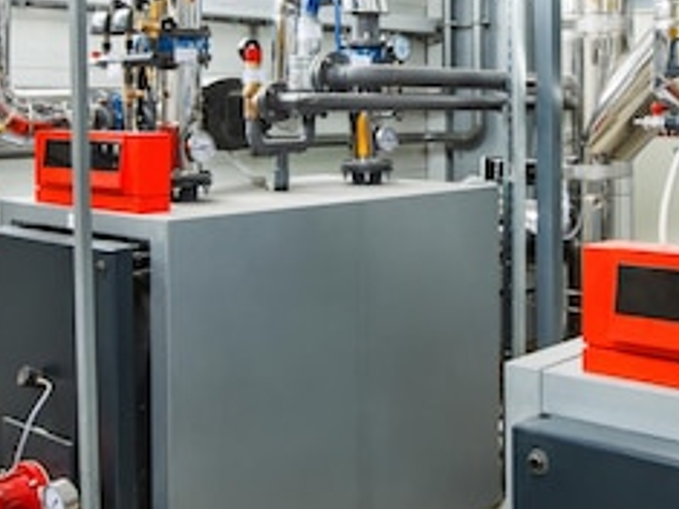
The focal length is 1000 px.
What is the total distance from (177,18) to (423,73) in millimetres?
1048

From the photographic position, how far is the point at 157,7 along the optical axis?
2.48 meters

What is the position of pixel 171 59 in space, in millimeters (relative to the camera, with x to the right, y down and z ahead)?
(-412, -489, 2502)

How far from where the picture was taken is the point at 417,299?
103 inches

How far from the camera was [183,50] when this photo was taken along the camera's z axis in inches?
98.8

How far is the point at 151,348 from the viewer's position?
2121mm

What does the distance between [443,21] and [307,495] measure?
3155 mm

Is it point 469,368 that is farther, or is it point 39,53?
point 39,53

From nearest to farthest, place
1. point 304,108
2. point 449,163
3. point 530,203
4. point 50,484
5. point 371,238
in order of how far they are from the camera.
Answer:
point 50,484 < point 371,238 < point 304,108 < point 530,203 < point 449,163

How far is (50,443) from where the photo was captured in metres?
2.26

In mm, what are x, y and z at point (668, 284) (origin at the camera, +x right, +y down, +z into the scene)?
(399, 36, 1188)

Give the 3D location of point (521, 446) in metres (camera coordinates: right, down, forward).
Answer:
(0.23, 0.23, 1.25)

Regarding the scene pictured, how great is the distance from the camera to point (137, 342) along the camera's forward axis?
6.97 feet

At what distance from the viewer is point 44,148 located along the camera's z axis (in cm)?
241

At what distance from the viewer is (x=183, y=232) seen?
2.07 m

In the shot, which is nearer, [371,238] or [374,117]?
[371,238]

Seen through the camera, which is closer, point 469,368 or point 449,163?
point 469,368

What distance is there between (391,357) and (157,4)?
1.05m

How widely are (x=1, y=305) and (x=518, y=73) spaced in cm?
145

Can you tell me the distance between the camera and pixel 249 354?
87.9 inches

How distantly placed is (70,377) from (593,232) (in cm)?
187

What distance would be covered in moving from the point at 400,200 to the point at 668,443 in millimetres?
1427

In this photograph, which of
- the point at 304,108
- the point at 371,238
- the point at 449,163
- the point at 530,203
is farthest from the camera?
the point at 449,163
